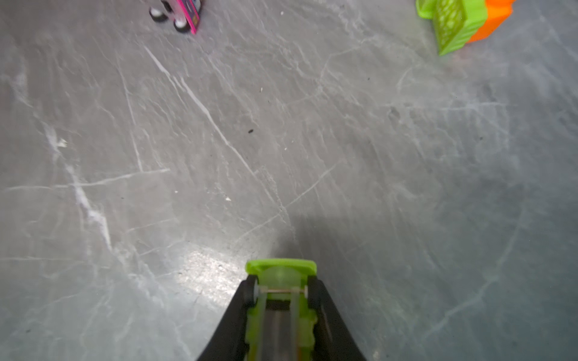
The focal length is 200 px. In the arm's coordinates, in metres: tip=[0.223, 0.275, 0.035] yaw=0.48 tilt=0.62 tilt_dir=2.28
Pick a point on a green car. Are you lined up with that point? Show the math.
Green car: at (281, 269)
Going straight down, the gripper lands at: (279, 290)
Gap right in the image ≈ 0.002 m
Gap up in the image ≈ 0.011 m
Image right, in the arm's axes = (cos(yaw), sin(yaw)) = (cos(0.48), sin(0.48)) = (0.887, 0.462)
Image up, in the arm's axes = (-sin(yaw), cos(yaw)) = (-0.462, 0.887)
Move = gap right × image right + gap up × image up = 0.002 × (0.887, 0.462) + 0.011 × (-0.462, 0.887) = (-0.003, 0.011) m
Target = tip + move = (0.223, 0.275) + (-0.003, 0.011) = (0.220, 0.286) m
Length of the move = √((-0.003)² + 0.011²) = 0.011 m
Lined up (within 0.02 m)? 0.011 < 0.02, so yes
